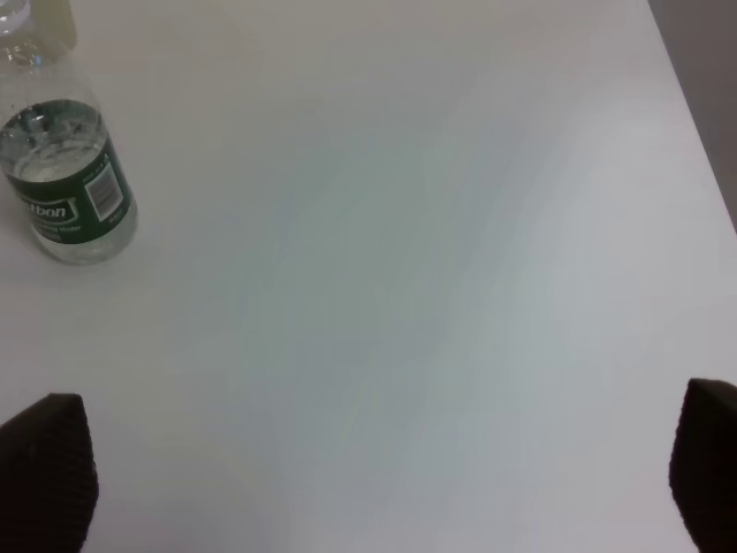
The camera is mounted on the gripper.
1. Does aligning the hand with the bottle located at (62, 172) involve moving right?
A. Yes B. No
B
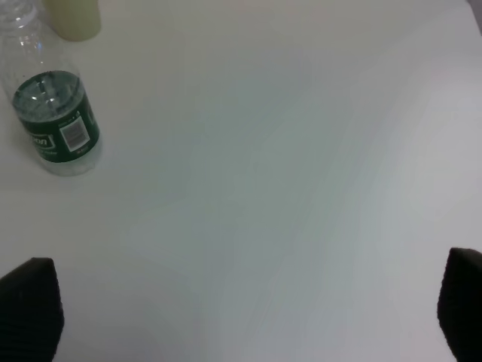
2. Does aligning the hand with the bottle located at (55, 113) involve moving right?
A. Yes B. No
B
